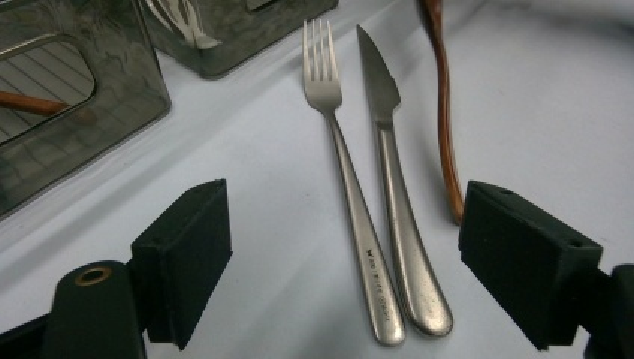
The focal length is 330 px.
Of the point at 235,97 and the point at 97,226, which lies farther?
the point at 235,97

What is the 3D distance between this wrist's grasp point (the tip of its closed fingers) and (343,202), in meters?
0.050

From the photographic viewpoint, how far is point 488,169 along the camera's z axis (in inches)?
7.28

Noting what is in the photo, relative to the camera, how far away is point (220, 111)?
19.5cm

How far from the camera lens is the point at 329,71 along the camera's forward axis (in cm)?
22.1

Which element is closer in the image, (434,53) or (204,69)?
(204,69)

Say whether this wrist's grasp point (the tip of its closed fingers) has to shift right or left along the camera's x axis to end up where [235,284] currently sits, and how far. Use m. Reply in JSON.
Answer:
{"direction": "left", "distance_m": 0.044}

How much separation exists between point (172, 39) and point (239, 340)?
0.591 feet

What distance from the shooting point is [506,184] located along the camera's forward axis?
0.180 meters

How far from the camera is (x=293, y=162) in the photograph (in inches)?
6.94

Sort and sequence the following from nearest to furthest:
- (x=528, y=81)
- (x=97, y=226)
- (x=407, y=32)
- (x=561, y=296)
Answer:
(x=561, y=296) < (x=97, y=226) < (x=528, y=81) < (x=407, y=32)

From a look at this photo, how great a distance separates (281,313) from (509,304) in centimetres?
8.4

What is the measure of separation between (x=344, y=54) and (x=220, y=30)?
0.304 feet

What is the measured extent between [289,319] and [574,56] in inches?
12.13

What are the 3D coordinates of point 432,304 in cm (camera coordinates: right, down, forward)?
(4.8, 5.1, 13.3)

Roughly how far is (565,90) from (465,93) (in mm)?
81

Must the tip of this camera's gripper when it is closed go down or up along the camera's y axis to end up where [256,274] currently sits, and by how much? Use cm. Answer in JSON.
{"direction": "down", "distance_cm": 3.3}

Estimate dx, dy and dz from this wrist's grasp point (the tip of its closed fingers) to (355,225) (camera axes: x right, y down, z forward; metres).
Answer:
(0.008, 0.014, 0.039)

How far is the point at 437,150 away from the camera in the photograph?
0.625 feet

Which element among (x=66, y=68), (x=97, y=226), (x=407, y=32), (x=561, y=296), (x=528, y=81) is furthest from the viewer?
(x=407, y=32)

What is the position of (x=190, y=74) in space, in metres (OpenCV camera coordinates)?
(-0.083, -0.069, 0.212)

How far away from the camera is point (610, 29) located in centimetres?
29.9

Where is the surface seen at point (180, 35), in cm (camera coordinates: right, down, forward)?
(-8.3, -8.8, 19.5)

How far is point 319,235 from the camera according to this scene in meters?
0.152

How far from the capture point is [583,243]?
0.062 meters

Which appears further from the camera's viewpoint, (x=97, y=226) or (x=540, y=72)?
(x=540, y=72)

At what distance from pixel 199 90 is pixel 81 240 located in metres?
0.108
